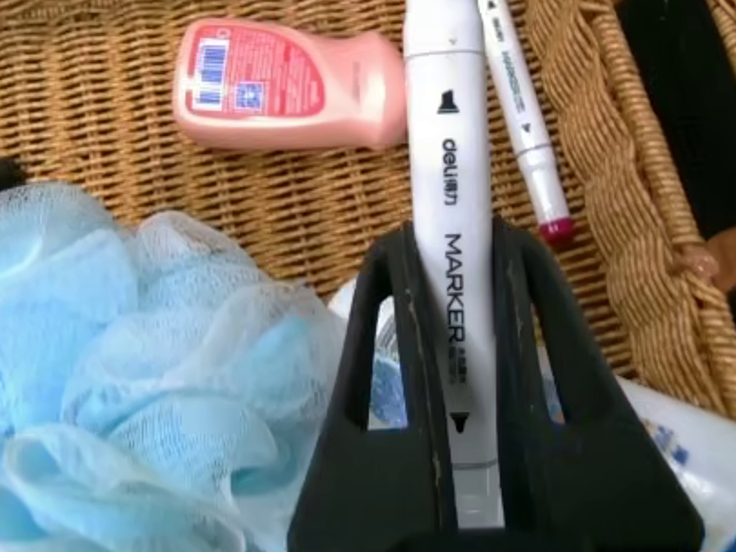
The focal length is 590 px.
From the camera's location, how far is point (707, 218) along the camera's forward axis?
245mm

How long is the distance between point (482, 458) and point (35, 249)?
0.128 metres

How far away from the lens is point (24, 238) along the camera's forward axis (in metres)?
0.163

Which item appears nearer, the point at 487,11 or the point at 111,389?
the point at 111,389

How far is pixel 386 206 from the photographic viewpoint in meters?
0.256

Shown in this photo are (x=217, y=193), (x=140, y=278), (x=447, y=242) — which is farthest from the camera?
(x=217, y=193)

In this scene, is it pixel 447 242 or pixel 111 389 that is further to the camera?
pixel 111 389

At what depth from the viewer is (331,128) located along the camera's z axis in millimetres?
237

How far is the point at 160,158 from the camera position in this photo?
0.267 metres

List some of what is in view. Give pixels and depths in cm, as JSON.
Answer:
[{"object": "small pink bottle", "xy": [288, 86], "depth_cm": 23.5}, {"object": "white marker", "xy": [447, 211], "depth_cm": 11.4}]

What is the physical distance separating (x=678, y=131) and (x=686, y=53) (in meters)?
0.039

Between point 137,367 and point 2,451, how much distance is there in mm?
35

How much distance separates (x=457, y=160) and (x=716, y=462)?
0.103 m

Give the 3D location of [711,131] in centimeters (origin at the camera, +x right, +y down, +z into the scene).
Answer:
(15.4, -6.5, 25.1)

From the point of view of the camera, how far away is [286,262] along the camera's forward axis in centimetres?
25.4

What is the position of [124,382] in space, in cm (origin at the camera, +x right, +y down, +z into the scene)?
(-5.7, 2.5, 14.2)

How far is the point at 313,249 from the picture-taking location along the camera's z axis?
0.256 m

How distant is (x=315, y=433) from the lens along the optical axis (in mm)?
158
